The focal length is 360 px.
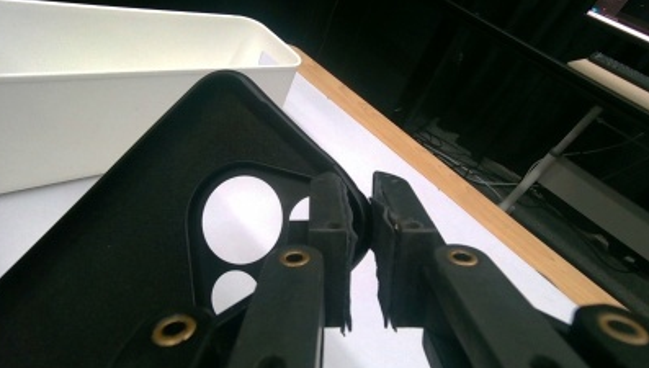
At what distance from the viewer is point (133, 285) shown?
0.09 metres

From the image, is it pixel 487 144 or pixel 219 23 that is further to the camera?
pixel 487 144

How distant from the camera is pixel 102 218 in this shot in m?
0.10

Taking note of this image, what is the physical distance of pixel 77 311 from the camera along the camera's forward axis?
0.09 meters

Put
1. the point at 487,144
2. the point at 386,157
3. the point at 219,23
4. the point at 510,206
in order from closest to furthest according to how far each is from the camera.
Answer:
the point at 219,23
the point at 386,157
the point at 510,206
the point at 487,144

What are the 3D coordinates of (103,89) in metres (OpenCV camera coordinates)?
(-0.141, -0.061, 0.224)

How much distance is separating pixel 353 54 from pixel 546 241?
1.23 metres

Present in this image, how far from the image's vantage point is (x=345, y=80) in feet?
5.29

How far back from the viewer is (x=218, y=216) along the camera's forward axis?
28.8 centimetres

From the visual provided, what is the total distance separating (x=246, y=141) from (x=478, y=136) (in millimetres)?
2151

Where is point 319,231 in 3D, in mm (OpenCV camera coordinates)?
(-1, 10, 75)

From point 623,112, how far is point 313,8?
103.9cm

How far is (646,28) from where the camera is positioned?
1177 millimetres

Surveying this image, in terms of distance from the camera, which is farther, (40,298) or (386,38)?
(386,38)

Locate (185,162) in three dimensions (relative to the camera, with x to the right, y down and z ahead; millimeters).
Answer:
(-38, -6, 97)

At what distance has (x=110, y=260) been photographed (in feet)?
0.31

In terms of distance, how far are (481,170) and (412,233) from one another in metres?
2.09

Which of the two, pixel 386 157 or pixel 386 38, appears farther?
pixel 386 38

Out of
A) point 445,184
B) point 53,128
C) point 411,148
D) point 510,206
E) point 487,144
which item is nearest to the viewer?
point 53,128

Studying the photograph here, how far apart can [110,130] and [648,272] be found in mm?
2232

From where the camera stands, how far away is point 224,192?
0.31 m

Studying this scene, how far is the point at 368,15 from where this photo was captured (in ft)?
4.62

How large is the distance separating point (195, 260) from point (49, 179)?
0.22m
